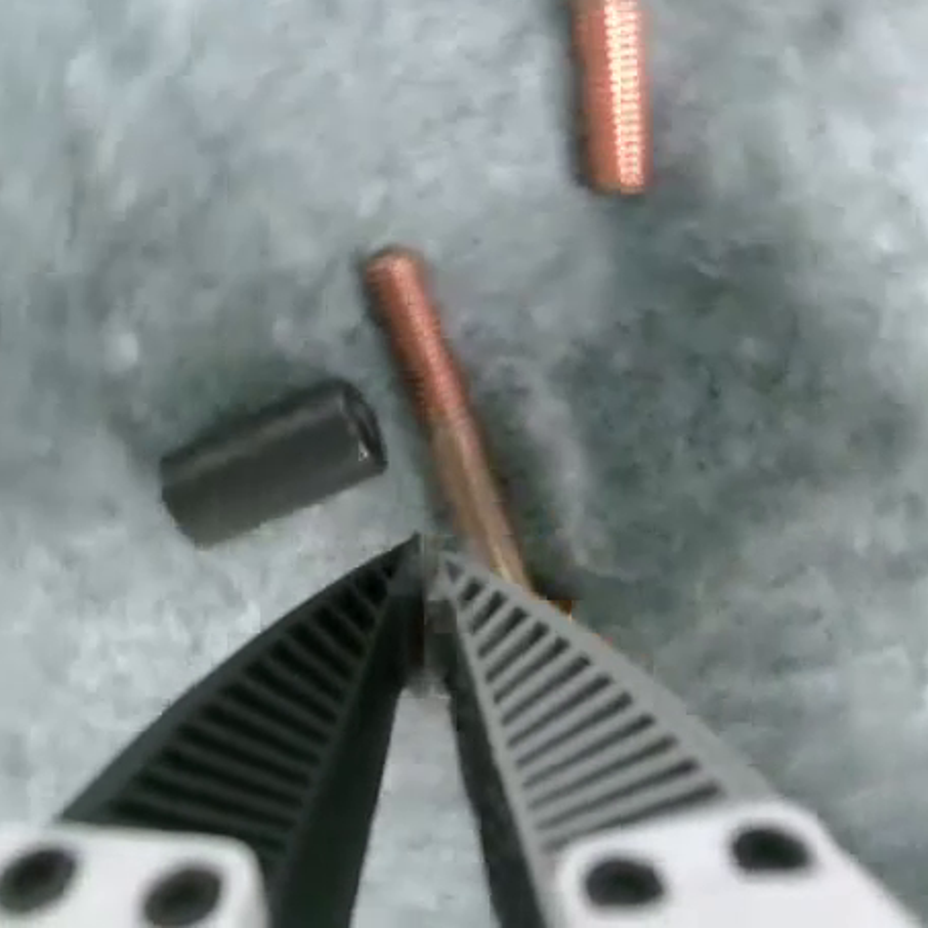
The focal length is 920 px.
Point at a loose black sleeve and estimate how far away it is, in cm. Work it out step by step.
Pixel: (269, 464)
Edge pixels: (167, 504), (375, 417)
Apparent span = √((375 - 167)² + (504 - 417)²) = 225 px
True span ≈ 3.7 cm
Depth = focal length · true span / apparent span = 920 · 3.7 / 225 = 15.1 cm
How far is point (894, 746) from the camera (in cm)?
17.1
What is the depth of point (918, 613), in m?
0.163
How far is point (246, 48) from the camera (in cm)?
14.2
